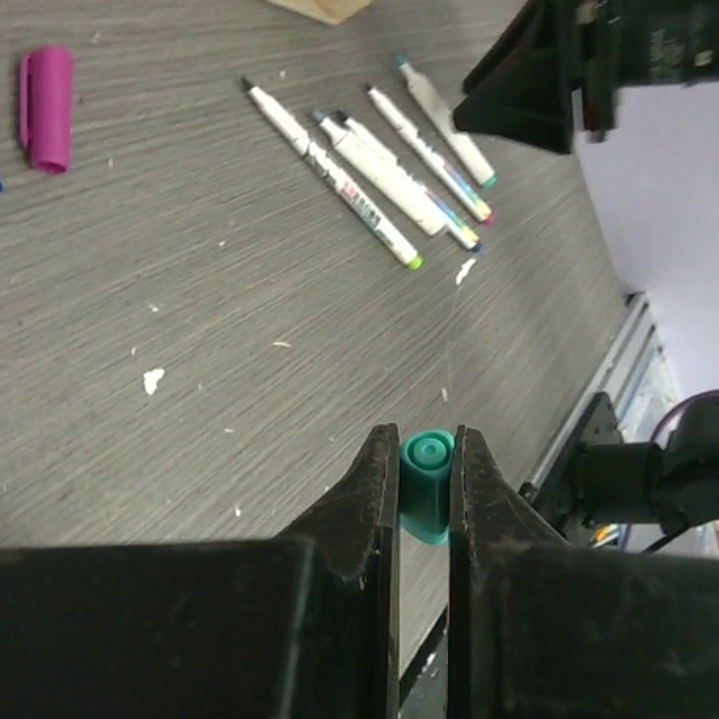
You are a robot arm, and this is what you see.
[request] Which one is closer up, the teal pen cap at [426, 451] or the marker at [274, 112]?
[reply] the teal pen cap
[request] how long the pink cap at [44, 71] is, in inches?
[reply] roughly 1.6in
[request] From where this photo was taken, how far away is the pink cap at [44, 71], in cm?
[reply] roughly 20.3cm
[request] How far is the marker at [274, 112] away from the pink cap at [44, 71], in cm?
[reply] roughly 10.3cm
